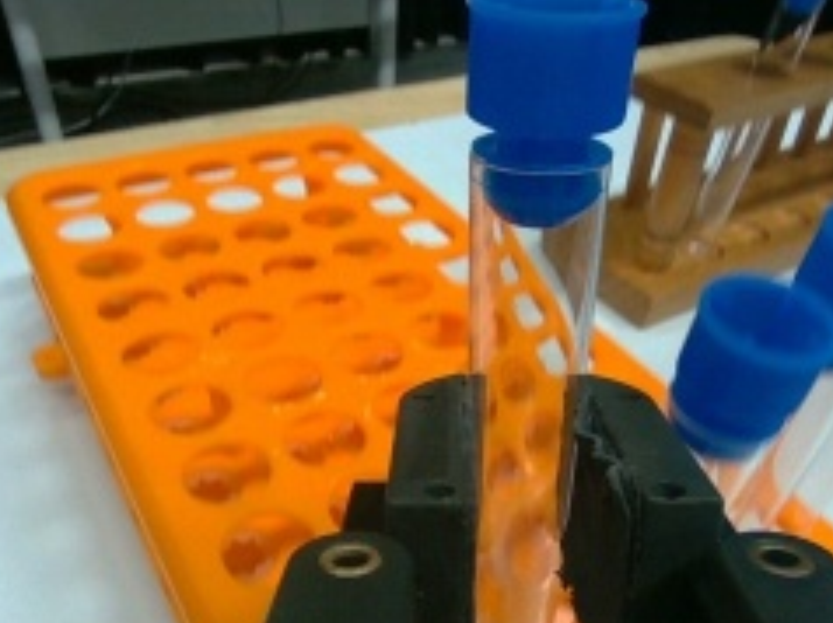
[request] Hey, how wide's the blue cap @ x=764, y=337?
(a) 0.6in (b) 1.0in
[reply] a
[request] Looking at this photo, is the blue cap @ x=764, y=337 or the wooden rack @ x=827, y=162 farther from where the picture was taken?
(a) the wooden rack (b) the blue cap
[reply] a
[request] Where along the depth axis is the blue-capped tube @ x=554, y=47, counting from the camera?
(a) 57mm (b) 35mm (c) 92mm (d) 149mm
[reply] a
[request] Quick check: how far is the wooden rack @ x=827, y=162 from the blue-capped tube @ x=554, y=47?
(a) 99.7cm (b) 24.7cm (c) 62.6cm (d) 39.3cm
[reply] d
